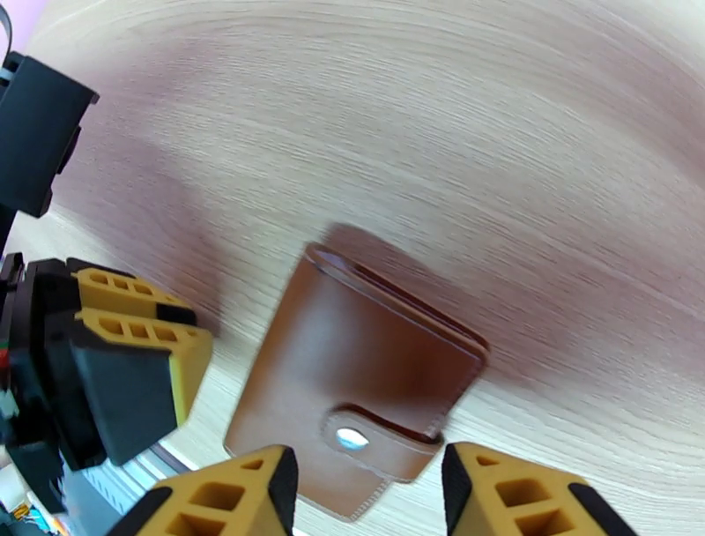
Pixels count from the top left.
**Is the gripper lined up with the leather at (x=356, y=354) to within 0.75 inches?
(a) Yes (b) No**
a

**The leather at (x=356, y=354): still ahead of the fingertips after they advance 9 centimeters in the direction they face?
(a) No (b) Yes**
a

